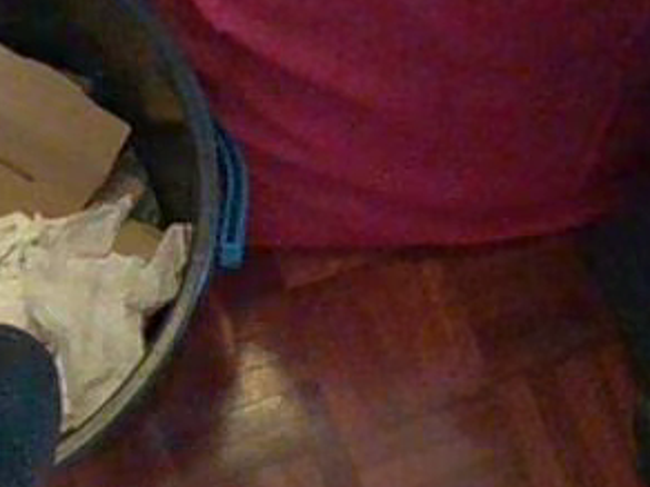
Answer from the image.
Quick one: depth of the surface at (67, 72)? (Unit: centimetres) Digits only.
49.1

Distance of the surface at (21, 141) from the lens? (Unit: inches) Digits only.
19.3

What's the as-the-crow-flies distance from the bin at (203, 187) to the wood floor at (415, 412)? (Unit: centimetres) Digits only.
30.6

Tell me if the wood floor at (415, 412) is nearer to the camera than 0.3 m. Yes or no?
no

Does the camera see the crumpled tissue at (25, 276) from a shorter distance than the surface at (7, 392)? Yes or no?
no

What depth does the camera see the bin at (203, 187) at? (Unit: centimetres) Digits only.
40.6

